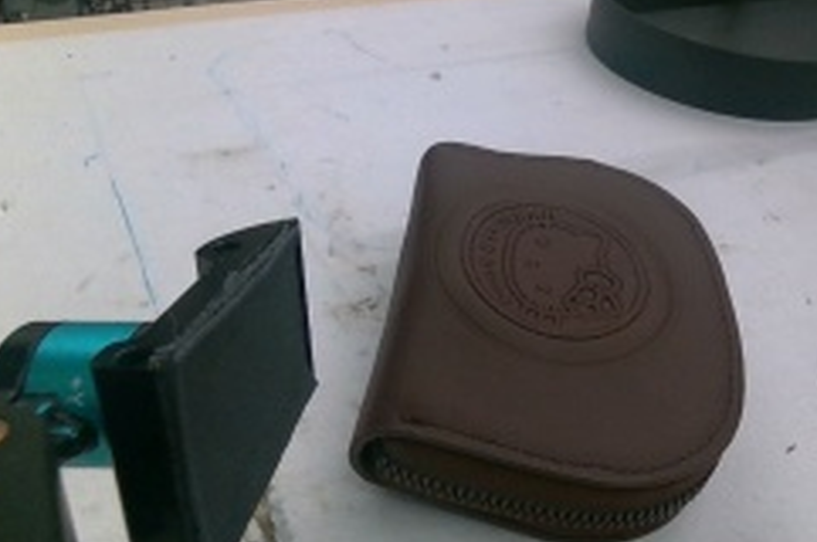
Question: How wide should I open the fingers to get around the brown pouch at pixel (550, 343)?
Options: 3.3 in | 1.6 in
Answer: 3.3 in

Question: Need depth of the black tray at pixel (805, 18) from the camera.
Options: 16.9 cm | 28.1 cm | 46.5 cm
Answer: 46.5 cm

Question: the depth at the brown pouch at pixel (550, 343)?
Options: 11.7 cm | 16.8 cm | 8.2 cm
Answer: 16.8 cm

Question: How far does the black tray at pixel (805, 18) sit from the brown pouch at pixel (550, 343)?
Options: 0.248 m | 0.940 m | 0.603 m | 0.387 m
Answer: 0.387 m

